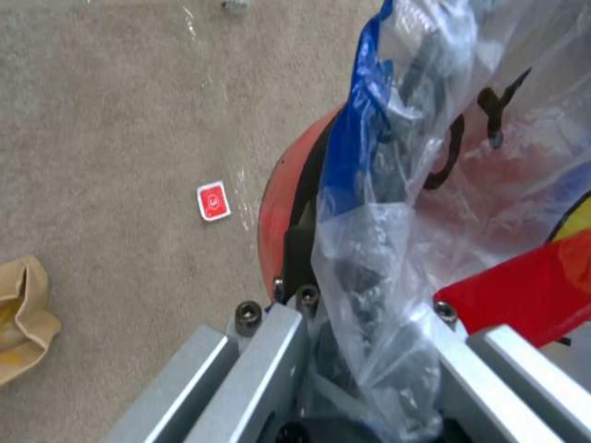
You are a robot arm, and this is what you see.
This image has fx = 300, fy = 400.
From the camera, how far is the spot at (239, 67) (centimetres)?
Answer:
roughly 58.2 cm
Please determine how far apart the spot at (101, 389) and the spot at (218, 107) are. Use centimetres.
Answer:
roughly 37.4 cm
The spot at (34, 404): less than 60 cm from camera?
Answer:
yes
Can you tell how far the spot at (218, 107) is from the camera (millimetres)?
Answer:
roughly 545 mm
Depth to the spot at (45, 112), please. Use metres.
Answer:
roughly 0.425 m
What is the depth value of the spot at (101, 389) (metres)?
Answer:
roughly 0.390 m
